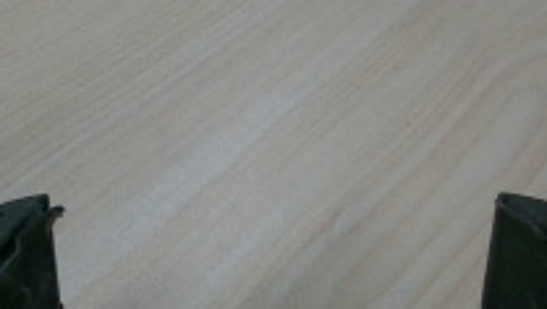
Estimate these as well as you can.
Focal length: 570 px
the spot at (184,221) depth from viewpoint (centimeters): 14
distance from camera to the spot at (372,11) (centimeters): 19
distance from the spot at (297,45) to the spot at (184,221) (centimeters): 7
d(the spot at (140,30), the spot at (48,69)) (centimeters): 3
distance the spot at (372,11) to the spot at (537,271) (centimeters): 12
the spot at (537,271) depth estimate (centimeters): 9
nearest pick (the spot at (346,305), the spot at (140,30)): spot at (346,305)
